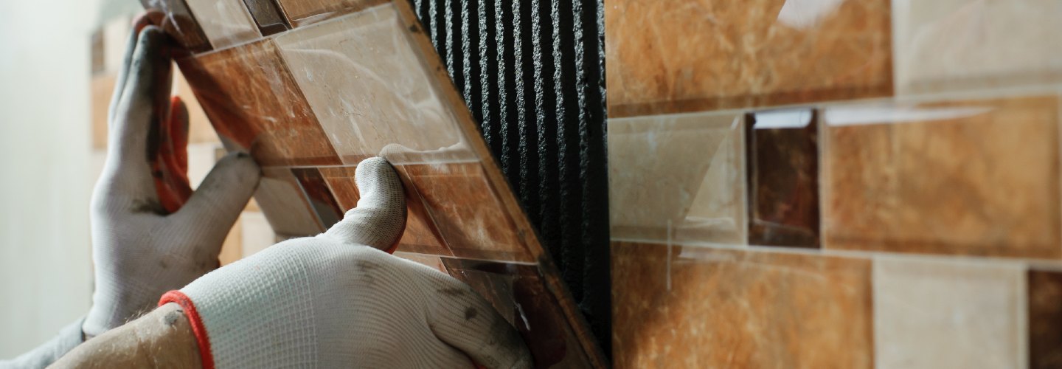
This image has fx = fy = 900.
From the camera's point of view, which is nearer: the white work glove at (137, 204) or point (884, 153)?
Point (884, 153).
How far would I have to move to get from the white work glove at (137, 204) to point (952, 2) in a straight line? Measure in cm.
50.6 cm.
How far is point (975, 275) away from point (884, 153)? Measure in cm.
6.3 cm.
